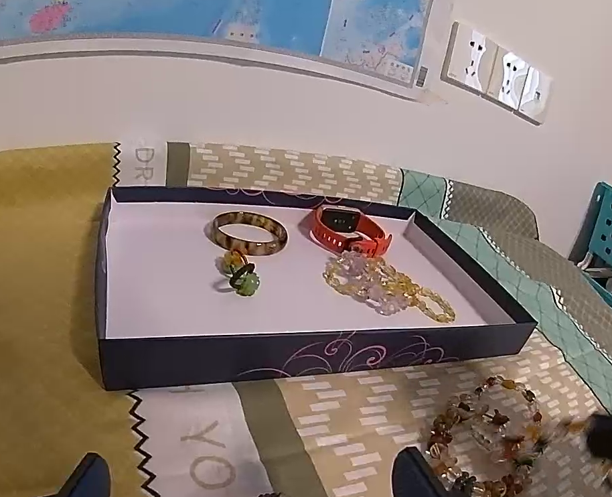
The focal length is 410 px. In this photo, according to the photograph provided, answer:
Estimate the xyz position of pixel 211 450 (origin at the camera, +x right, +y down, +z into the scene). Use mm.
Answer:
(-39, 84, 154)

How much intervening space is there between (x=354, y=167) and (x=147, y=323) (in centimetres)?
34.3

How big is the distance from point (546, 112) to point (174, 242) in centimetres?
65.4

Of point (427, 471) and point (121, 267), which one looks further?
point (121, 267)

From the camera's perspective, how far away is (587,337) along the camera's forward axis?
1.192 ft

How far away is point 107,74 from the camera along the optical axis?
13.43 inches

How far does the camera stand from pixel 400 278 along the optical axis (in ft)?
1.060

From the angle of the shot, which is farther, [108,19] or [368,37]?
[368,37]

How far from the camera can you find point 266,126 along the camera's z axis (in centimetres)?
44.0

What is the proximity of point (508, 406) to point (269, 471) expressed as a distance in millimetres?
170

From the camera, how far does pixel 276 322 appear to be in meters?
0.242

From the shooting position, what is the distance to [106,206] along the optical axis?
271 millimetres

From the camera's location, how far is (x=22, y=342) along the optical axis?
0.574ft

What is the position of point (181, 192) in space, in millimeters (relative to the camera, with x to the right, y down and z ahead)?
(-99, -48, 324)

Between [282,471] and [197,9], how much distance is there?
397 mm

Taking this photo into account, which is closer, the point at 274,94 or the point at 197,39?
the point at 197,39

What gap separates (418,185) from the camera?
1.773 ft

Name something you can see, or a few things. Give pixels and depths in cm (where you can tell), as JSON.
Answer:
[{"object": "dark shallow box", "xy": [315, 354], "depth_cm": 20.2}, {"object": "bedspread", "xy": [381, 434], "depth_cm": 18.7}, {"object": "orange watch", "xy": [349, 230]}, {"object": "tortoiseshell bangle", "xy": [249, 234]}, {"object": "green ring", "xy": [240, 281]}]
